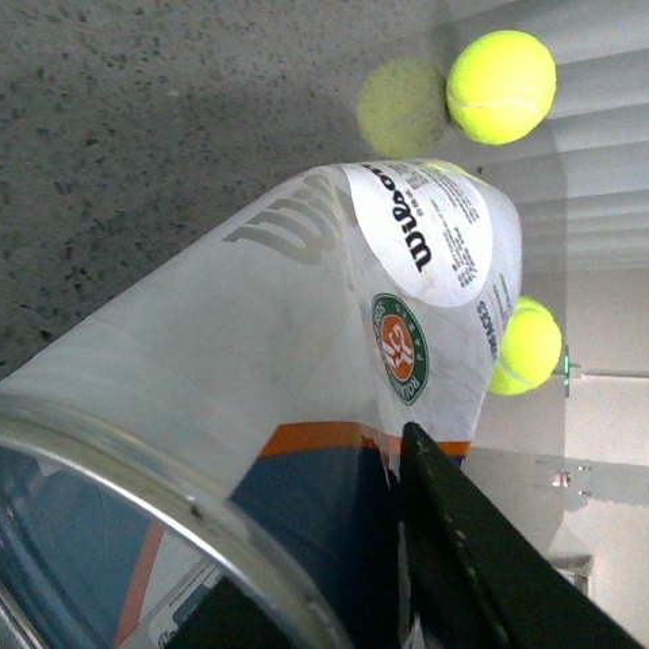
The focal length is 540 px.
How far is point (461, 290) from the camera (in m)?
0.165
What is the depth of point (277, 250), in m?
0.104
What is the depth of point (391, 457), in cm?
9.3
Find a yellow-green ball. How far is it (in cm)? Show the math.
Position in the image: (502, 81)
Edge pixels: (465, 50), (537, 122)
Size in pixels = sqrt((537 - 465)^2 + (122 - 50)^2) = 102 px
True size ≈ 6.5 cm
Depth = focal length * true size / size in pixels = 540 * 6.5 / 102 = 34.4 cm
